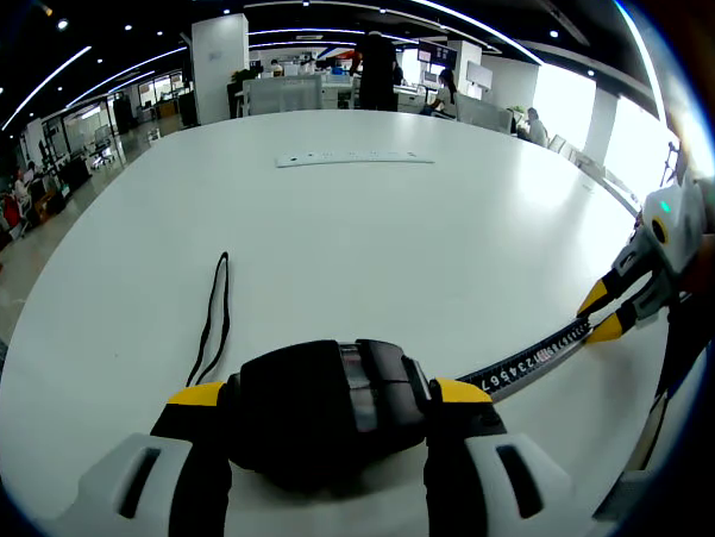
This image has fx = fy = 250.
Of pixel 407,320 and pixel 217,244, which sits deeper in the scene? Reply in plain English. Of the two, pixel 407,320 and pixel 217,244, the farther is pixel 217,244.
Depth to pixel 544,349, please. Reply in plain English. The scene depth at pixel 544,349 is 157 mm.
Figure out whether pixel 488,238 or pixel 207,83 is nearer the camera. Reply in plain English. For pixel 207,83 versus pixel 488,238, closer to the camera is pixel 488,238.
Depth to pixel 539,378, please. Reply in plain English. Pixel 539,378 lies at roughly 149 mm from the camera.
How far away from the viewer does pixel 500,210 sit? Reply in plain English. The distance between the camera and pixel 500,210 comes out to 339 mm.
Q: distance between pixel 544,349 and pixel 500,210? Reply in plain English. distance from pixel 544,349 to pixel 500,210 is roughly 249 mm
Next, the distance between pixel 488,238 and pixel 407,320. Reply in plain English. Measured in 3D, the distance from pixel 488,238 to pixel 407,320 is 170 mm.
